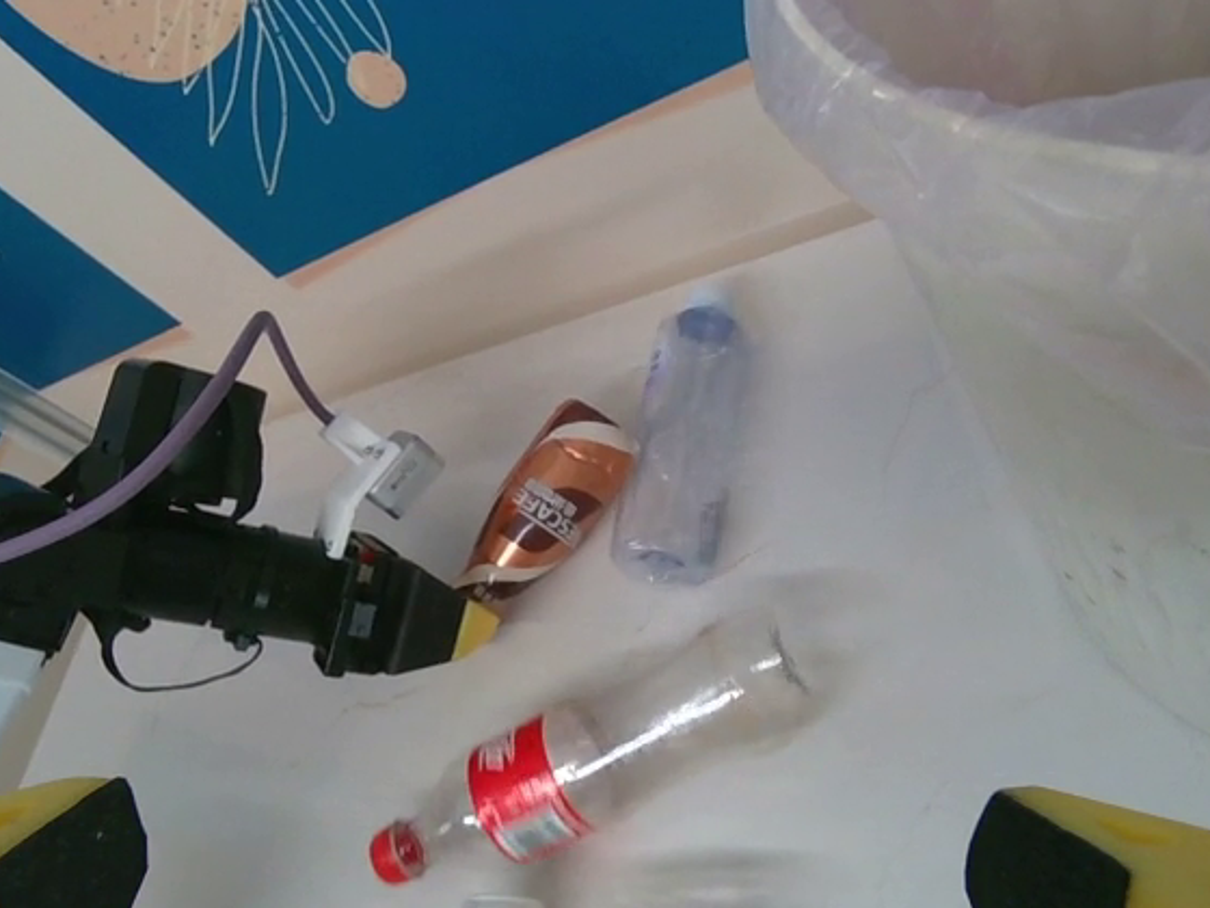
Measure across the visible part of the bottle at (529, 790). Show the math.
Actual size ≈ 23.6 cm
Edge pixels: (375, 870), (788, 659)
Size in pixels = √((788 − 375)² + (870 − 659)²) = 464 px
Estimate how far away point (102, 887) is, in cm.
8.8
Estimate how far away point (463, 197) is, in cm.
55.6
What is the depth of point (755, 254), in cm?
55.3
